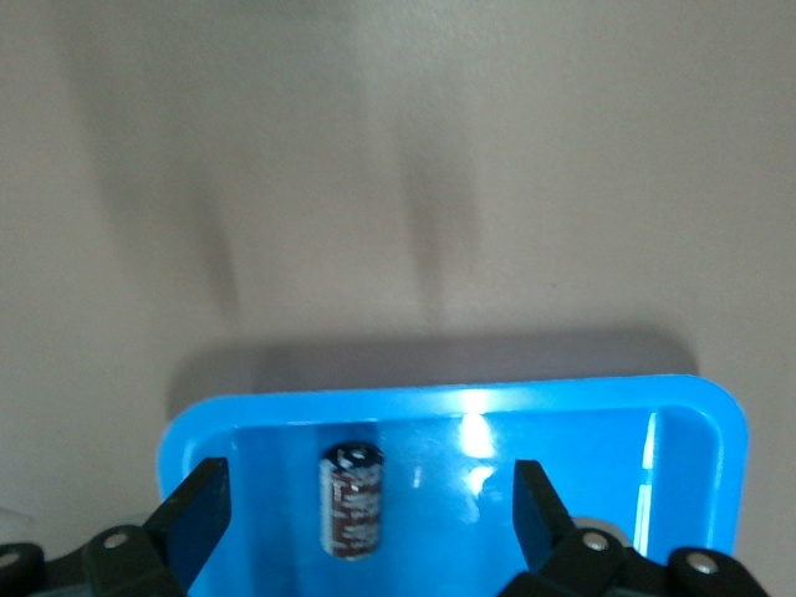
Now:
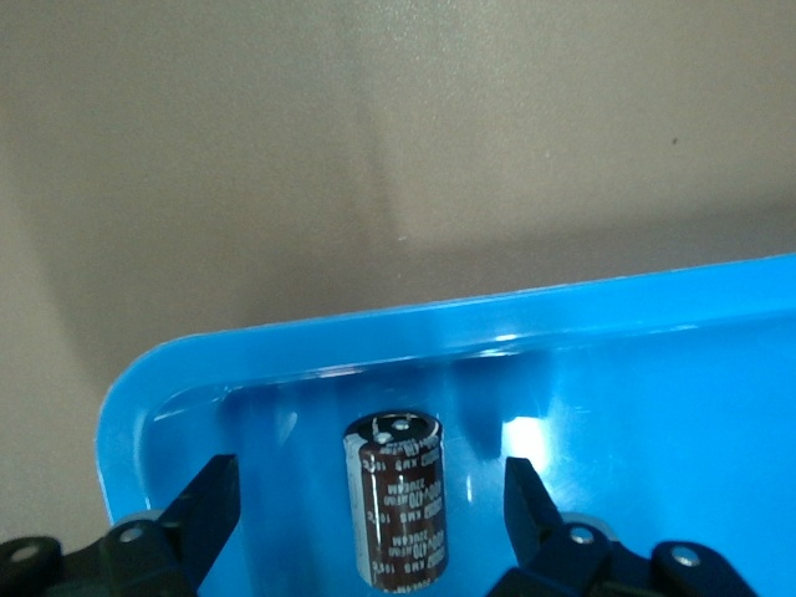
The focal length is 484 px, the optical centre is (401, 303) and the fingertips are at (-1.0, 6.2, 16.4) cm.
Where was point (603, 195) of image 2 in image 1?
[505, 315]
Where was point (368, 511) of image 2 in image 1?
[332, 509]
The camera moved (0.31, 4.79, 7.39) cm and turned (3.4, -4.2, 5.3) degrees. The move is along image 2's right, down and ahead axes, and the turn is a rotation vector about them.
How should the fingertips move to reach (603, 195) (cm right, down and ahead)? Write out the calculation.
Same point in image 1: (505, 315)
Lens distortion: small
Corrected for the turn = (505, 315) rotated by (-3.4, 4.2, -5.3) degrees = (545, 333)
Disparity in y = 333 - 195 = 138 px
Pixels from centre = 333 - 303 = 30 px
Depth = (focal length × move down - pixels from centre × move ahead) / disparity = (484 × 4.79 - 30 × 7.39) / 138 = (2318.36 - 221.7) / 138 = 2096.66 / 138 = 15.2 cm
Right of the camera = (x - centre x) × depth / focal length = (603 - 401) × 15.2 / 484 = 6.3 cm
Down from the camera = (y - centre y) × depth / focal length = (195 - 303) × 15.2 / 484 = -3.4 cm
From the fingertips = (right, down, depth) - fingertips = (6.3, -3.4, 15.2) - (-1.0, 6.2, 16.4) = (7.3, -9.6, -1.2) cm
Between the fingers? no
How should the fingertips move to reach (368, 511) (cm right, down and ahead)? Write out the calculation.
Same point in image 1: (332, 509)
Lens distortion: small
Corrected for the turn = (332, 509) rotated by (-3.4, 4.2, -5.3) degrees = (387, 546)
Disparity in y = 546 - 511 = 35 px
Pixels from centre = 546 - 303 = 243 px
Depth = (focal length × move down - pixels from centre × move ahead) / disparity = (484 × 4.79 - 243 × 7.39) / 35 = (2318.36 - 1795.77) / 35 = 522.59 / 35 = 14.9 cm
Right of the camera = (x - centre x) × depth / focal length = (368 - 401) × 14.9 / 484 = -1.0 cm
Down from the camera = (y - centre y) × depth / focal length = (511 - 303) × 14.9 / 484 = 6.4 cm
From the fingertips = (right, down, depth) - fingertips = (-1.0, 6.4, 14.9) - (-1.0, 6.2, 16.4) = (0.0, 0.2, -1.5) cm
Between the fingers? yes
